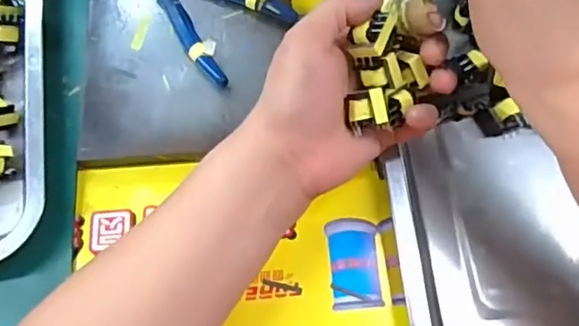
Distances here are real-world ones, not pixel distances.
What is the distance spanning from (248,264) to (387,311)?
0.309ft

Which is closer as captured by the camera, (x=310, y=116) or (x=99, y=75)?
(x=310, y=116)

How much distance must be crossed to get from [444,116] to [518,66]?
10.8 centimetres

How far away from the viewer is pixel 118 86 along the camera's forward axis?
0.367 metres

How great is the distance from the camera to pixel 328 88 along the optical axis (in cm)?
29.8

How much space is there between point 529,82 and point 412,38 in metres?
0.071

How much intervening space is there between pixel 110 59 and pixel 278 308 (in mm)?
197

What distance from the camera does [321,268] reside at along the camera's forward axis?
0.347m

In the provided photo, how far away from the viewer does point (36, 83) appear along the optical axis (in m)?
0.356

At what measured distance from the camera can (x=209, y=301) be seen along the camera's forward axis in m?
0.284

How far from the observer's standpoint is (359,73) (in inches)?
12.64

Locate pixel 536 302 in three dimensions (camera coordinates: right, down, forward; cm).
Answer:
(14.6, 8.1, 35.4)

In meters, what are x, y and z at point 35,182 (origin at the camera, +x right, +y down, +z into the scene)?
(-0.153, 0.011, 0.330)

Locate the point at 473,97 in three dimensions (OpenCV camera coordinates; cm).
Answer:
(11.9, -4.4, 37.1)

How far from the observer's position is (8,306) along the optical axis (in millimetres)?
336

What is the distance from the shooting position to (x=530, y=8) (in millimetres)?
257

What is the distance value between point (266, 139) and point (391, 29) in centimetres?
9.2

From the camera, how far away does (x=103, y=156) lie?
35.2cm

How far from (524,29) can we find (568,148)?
0.201ft

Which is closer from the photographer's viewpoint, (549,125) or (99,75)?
(549,125)
